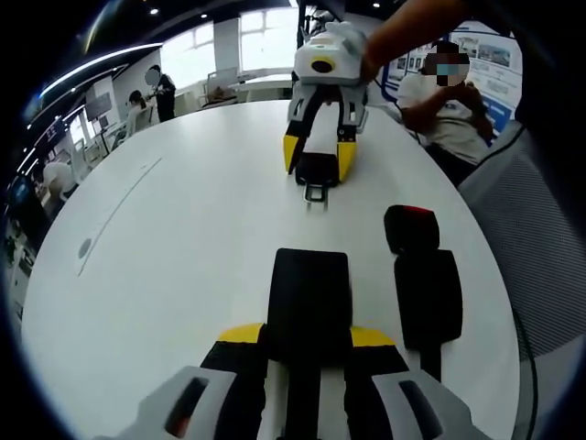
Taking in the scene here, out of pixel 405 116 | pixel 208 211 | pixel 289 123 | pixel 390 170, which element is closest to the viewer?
pixel 208 211

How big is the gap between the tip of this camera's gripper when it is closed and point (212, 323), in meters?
0.071

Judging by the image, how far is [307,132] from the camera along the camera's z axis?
23.5 cm

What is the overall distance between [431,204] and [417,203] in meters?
0.025

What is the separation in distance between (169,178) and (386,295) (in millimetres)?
337

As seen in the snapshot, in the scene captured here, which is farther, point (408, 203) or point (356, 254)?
point (408, 203)

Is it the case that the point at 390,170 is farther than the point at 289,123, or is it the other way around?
the point at 390,170

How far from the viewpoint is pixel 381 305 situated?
0.135m

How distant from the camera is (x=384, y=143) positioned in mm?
332

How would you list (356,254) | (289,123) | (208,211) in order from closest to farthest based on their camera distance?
1. (356,254)
2. (208,211)
3. (289,123)

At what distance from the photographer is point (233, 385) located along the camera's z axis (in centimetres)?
5.0

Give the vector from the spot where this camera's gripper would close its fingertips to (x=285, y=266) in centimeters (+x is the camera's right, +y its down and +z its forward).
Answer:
(-1.4, -3.9, 0.1)

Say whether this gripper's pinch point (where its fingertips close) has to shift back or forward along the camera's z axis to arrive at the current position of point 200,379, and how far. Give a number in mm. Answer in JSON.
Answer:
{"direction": "back", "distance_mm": 66}

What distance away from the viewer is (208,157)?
29.0 cm

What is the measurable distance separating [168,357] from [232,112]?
0.646 meters

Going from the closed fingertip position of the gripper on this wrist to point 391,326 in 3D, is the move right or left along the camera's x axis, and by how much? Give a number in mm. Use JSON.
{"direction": "right", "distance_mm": 64}

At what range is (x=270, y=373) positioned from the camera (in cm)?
10.4

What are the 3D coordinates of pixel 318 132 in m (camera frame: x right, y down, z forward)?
(0.033, -0.205, 0.350)

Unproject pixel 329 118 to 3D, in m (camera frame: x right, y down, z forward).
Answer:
(0.069, -0.292, 0.423)

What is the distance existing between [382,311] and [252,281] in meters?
0.105

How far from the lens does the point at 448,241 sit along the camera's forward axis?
176 mm

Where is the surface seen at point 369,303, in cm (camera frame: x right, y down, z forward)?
(5.2, 5.4, 13.7)

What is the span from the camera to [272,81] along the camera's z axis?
1468mm

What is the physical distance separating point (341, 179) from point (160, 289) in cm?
22.8

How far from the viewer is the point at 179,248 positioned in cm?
16.7

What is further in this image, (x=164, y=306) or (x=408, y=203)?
(x=408, y=203)

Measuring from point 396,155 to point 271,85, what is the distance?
1872 millimetres
